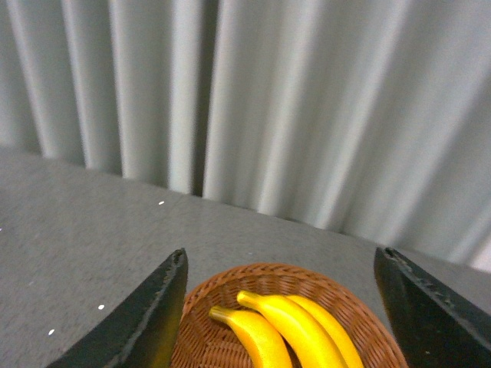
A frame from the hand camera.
Counting only the direction the gripper points, the yellow bananas at (295, 330) is ahead of the jaw tips by 13 centimetres.
For a straight-on approach to the yellow bananas at (295, 330), shift the end effector 4 centimetres to the right and 23 centimetres down.
